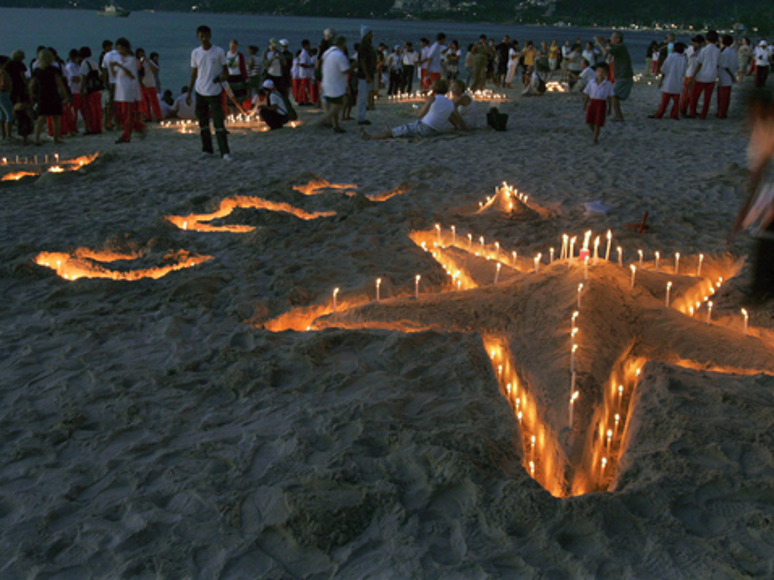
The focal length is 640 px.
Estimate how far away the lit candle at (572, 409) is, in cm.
329.1
